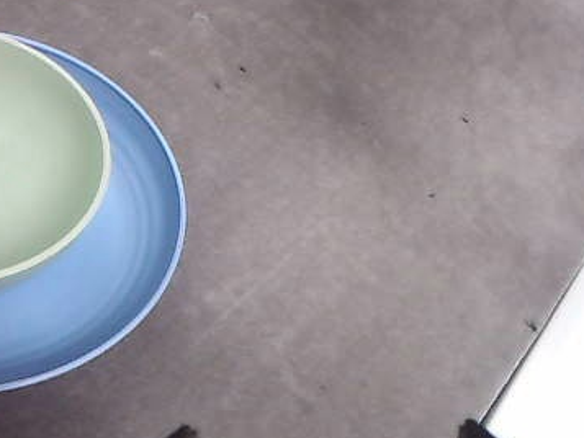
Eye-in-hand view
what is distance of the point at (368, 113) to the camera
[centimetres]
about 50.8 centimetres
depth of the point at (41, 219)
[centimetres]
about 33.9 centimetres
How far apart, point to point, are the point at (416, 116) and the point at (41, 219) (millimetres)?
about 280 millimetres
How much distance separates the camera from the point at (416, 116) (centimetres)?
about 52.2 centimetres
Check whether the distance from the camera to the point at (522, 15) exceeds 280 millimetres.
yes
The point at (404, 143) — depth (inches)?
about 19.9 inches
